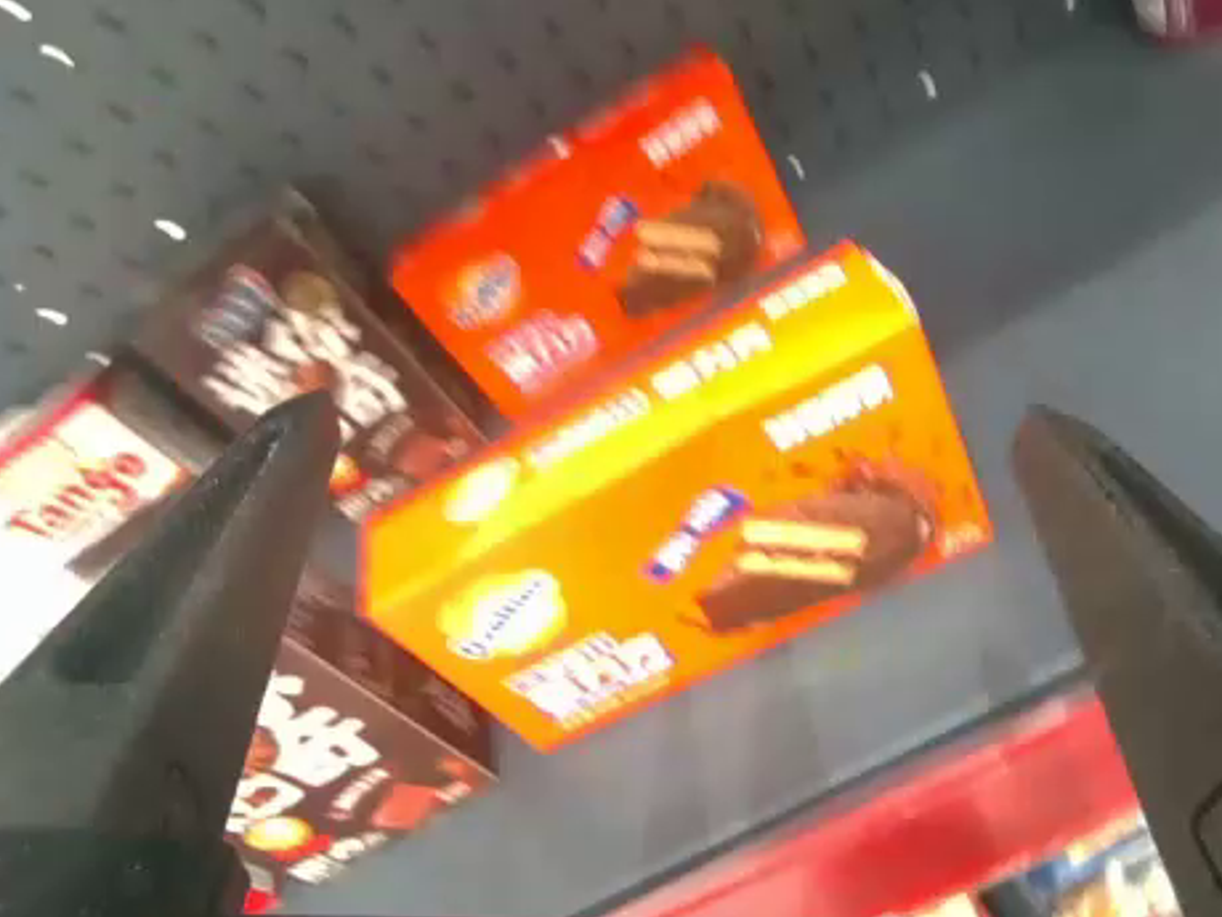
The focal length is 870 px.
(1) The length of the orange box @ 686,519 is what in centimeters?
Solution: 17 centimeters
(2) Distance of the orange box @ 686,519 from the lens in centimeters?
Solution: 25 centimeters
